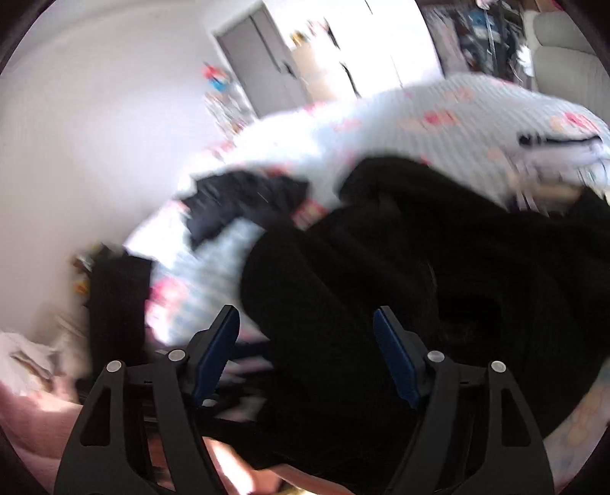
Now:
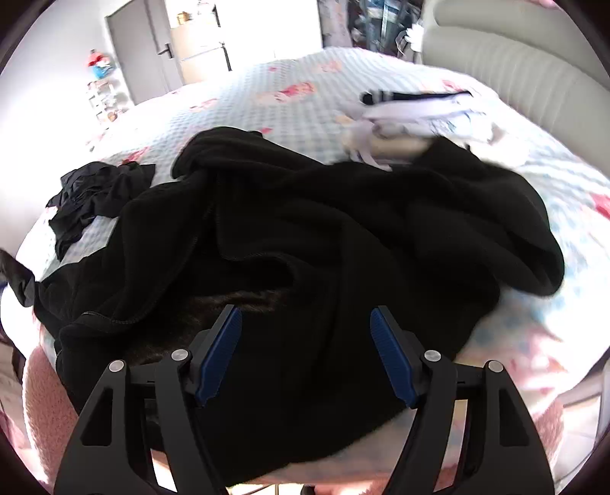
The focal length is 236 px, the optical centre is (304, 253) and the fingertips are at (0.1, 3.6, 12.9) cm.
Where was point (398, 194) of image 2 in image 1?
[566, 245]
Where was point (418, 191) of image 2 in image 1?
[583, 242]
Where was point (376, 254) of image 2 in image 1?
[559, 299]
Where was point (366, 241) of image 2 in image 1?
[553, 286]
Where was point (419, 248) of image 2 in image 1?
[583, 296]
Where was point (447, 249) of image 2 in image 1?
[604, 298]
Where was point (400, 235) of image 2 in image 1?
[570, 282]
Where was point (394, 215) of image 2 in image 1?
[563, 264]
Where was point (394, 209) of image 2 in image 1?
[563, 259]
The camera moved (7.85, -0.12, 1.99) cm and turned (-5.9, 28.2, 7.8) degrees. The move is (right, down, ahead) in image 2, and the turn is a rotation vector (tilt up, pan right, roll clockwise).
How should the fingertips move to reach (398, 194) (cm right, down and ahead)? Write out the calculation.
Match in image 1: (566, 245)
Lens distortion: too large to triangulate
Depth ~ 19.4 cm
Right of the camera ~ 8.4 cm
Down from the camera ~ -5.3 cm
From the fingertips = (right, down, depth) - fingertips = (8.4, -5.3, 19.4) - (0.1, 3.6, 12.9) = (8.3, -8.9, 6.5) cm
Would closing now pinch that exact spot? no
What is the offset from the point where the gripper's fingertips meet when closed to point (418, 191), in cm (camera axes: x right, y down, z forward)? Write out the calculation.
Match in image 1: (583, 242)
Lens distortion: too large to triangulate
Depth ~ 18.5 cm
Right of the camera ~ 10.0 cm
Down from the camera ~ -5.5 cm
From the fingertips = (right, down, depth) - fingertips = (10.0, -5.5, 18.5) - (0.1, 3.6, 12.9) = (9.9, -9.1, 5.6) cm
Would closing now pinch that exact spot? no
